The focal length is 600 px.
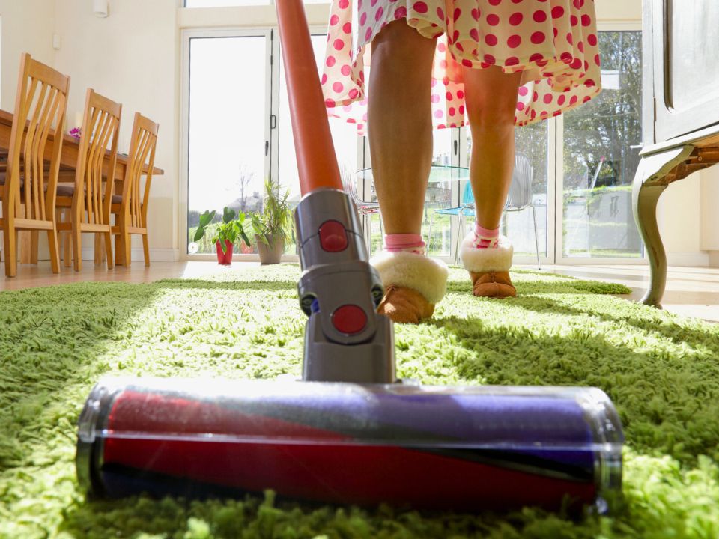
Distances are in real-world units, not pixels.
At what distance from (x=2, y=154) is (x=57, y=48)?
104 inches

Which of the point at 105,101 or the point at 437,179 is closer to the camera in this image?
the point at 105,101

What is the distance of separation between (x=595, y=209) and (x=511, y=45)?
471cm

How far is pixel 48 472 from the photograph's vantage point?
31 centimetres

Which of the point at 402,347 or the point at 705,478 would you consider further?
the point at 402,347

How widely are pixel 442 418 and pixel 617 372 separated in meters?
0.36

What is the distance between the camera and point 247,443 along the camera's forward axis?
0.25 meters

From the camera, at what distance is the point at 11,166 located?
2.55 m

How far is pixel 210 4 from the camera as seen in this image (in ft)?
18.2

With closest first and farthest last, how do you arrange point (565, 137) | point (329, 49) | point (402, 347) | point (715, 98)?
1. point (402, 347)
2. point (715, 98)
3. point (329, 49)
4. point (565, 137)

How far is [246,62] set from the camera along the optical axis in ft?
18.2

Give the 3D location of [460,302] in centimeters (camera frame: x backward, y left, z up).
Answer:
(-124, -21, -7)

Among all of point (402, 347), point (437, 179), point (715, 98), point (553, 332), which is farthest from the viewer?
point (437, 179)

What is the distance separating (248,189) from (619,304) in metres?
4.66

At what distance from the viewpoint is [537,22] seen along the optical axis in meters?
1.03

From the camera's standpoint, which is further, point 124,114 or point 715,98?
point 124,114

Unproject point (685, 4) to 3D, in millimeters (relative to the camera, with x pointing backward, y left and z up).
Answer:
(-1143, -614, 501)

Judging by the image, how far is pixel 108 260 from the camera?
346cm

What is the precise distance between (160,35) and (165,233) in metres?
1.81

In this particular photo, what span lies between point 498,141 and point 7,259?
7.08 feet

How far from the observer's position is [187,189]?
557cm

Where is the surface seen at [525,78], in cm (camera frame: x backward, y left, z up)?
(-136, -37, 43)

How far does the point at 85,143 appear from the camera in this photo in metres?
3.22
